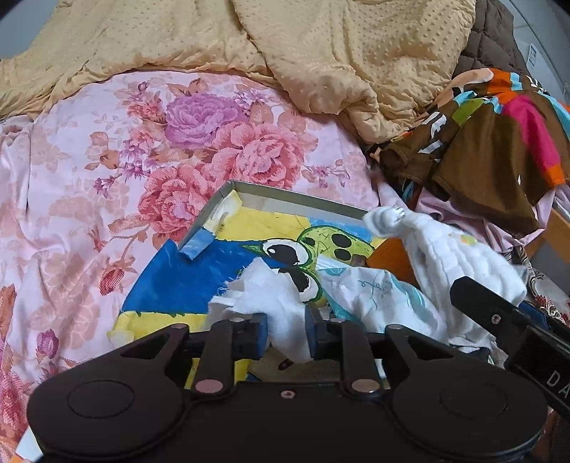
Is the spot at (113, 185) more distant from the camera than 10cm? Return JSON.
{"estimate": true}
Is the spot at (498, 164) more distant from the camera than 16cm? Return JSON.
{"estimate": true}
What's the distance from my viewpoint to the spot at (420, 33) (cm)? Return JSON.
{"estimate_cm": 38.4}
What is the depth value of the spot at (334, 67) (cm)? Return JSON.
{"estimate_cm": 42.3}
